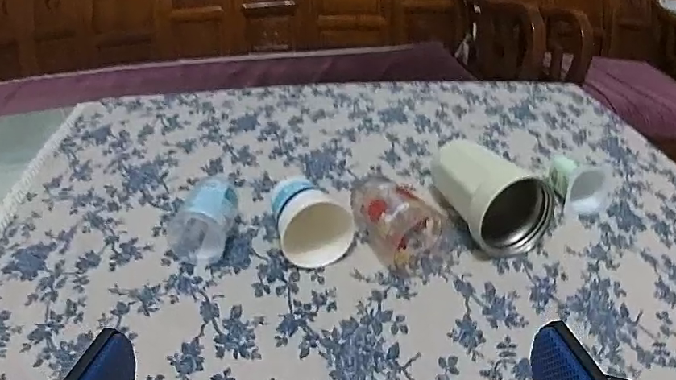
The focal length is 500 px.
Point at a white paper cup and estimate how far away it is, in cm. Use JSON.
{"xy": [315, 226], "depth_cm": 46.3}
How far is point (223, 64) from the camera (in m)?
1.351
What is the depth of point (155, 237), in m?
0.509
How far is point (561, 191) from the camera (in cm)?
55.3
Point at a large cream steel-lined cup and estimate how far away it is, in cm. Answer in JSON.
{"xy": [503, 200], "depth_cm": 48.3}
